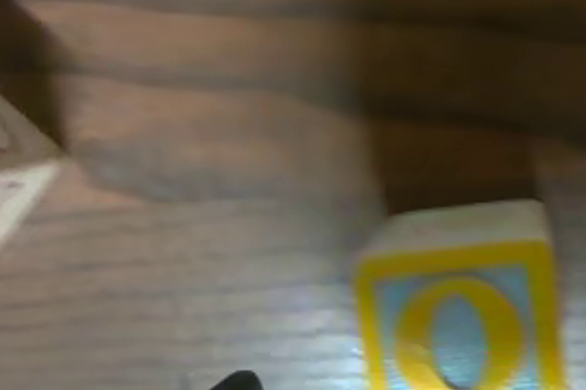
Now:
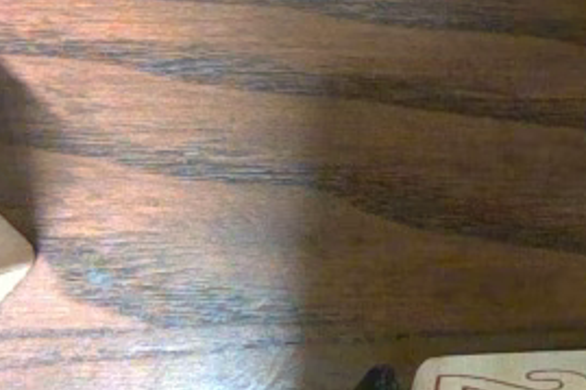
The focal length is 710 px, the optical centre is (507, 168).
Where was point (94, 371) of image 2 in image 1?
[117, 242]
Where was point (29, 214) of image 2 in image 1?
[55, 125]
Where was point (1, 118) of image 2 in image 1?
[28, 52]
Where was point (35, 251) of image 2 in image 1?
[63, 152]
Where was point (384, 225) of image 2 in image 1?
[324, 115]
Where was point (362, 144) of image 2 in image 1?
[302, 53]
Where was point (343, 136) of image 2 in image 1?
[286, 47]
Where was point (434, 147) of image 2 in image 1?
[357, 50]
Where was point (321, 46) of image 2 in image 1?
out of view
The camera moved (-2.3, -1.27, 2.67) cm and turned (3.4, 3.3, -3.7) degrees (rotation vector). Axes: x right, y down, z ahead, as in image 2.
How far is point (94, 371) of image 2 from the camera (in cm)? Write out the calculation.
Match in image 1: (117, 242)
Lens distortion: small
Without the rotation = (117, 242) rotated by (-3.4, -3.3, 3.7) degrees = (53, 260)
Parallax in y = 260 − 371 = -111 px
Pixels from centre = 260 − 168 = 92 px
Depth = (focal length × move down − pixels from centre × move ahead) / parallax = (710 × (-1.27) − 92 × 2.67) / (-111) = (-901.7 − 245.64) / (-111) = -1147.34 / (-111) = 10.3 cm
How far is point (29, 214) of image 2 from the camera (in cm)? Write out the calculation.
Match in image 1: (55, 125)
Lens distortion: small
Without the rotation = (55, 125) rotated by (-3.4, -3.3, 3.7) degrees = (-1, 135)
Parallax in y = 135 − 214 = -79 px
Pixels from centre = 135 − 168 = -33 px
Depth = (focal length × move down − pixels from centre × move ahead) / parallax = (710 × (-1.27) − (-33) × 2.67) / (-79) = (-901.7 − (-88.11)) / (-79) = -813.59 / (-79) = 10.3 cm
